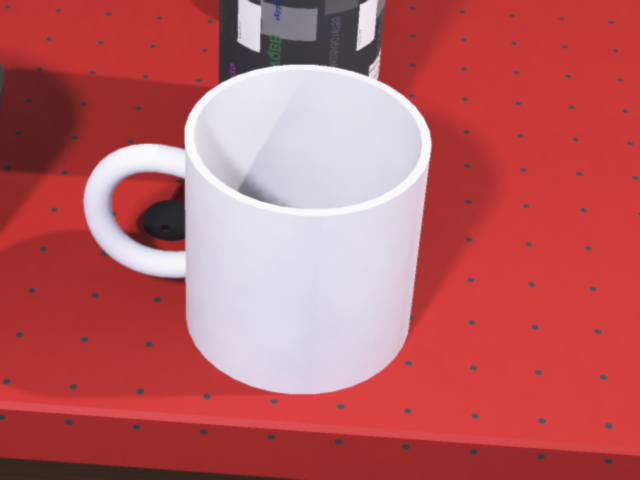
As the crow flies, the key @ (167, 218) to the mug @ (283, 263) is 11.7 centimeters.
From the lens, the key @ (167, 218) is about 62.8 centimeters away.
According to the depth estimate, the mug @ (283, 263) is 52.3 centimeters from the camera.
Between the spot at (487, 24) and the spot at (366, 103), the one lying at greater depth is the spot at (487, 24).
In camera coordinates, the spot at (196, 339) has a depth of 57.7 centimeters.
